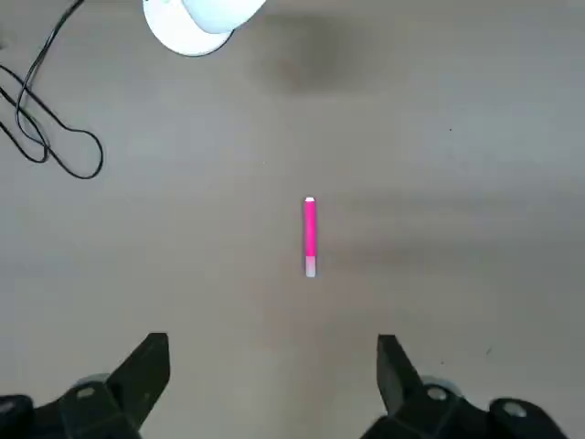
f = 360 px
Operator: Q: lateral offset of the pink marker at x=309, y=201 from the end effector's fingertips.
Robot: Roughly 0.026 metres to the right for the pink marker at x=309, y=201.
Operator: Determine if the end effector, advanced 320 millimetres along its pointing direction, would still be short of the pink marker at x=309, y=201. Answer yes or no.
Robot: Yes.
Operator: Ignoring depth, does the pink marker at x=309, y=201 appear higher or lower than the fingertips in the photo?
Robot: In the photo, the pink marker at x=309, y=201 appears higher than the fingertips.
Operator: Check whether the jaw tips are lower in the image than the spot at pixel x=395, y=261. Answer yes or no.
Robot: Yes.
